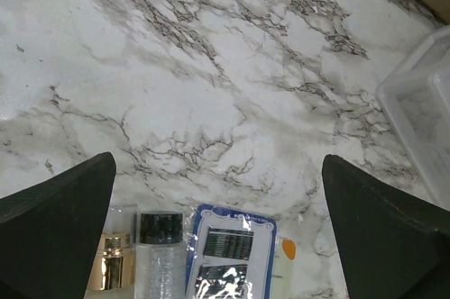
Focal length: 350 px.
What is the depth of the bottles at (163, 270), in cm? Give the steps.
True size ≈ 3.5 cm
Opposite edges: (135, 269), (184, 271)
Size in the image = √((184 − 135)² + (271 − 269)²) = 49 px
Distance from the camera = focal length × true size ÷ size in the image = 350 × 3.5 ÷ 49 = 25.0 cm
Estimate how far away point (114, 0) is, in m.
0.278
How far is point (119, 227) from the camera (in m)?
0.231
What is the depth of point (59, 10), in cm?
25.6
